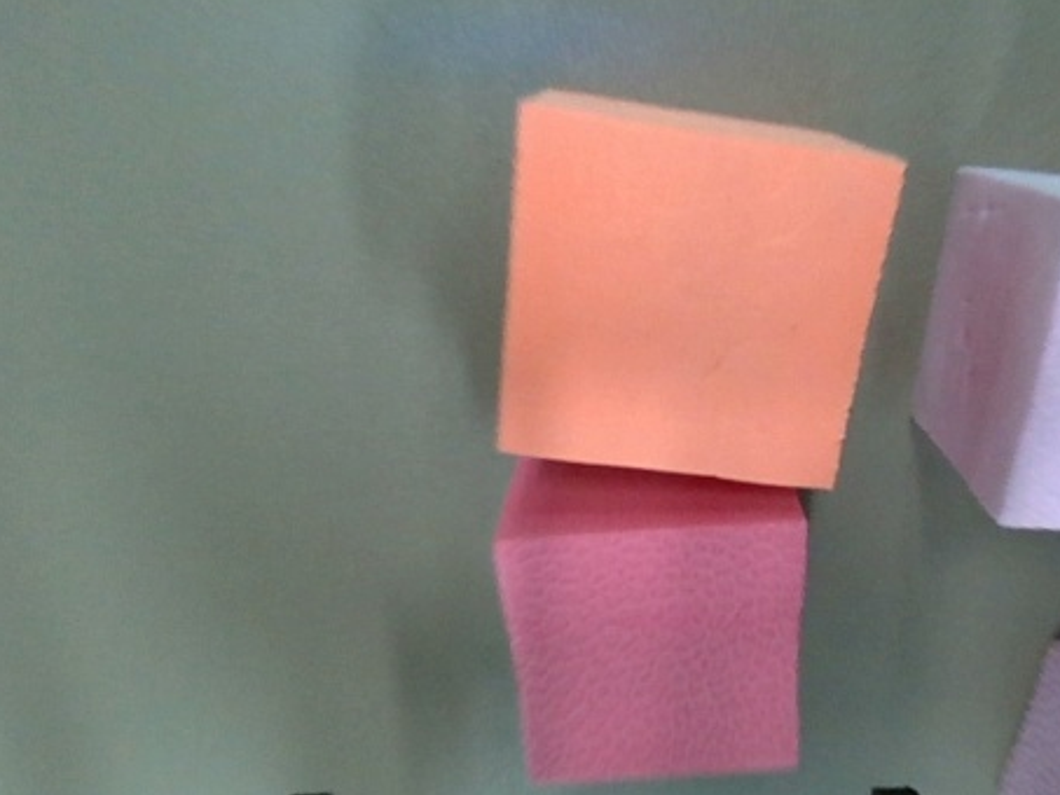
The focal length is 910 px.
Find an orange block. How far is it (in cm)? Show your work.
Location: (698, 256)
Edges: (511, 269), (865, 319)
Size in the image = √((865 - 511)² + (319 - 269)²) = 358 px
Actual size ≈ 5.9 cm
Distance from the camera = focal length × actual size / size in the image = 910 × 5.9 / 358 = 15.0 cm
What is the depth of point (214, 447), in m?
0.224
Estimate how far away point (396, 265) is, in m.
0.207
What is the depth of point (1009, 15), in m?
0.190
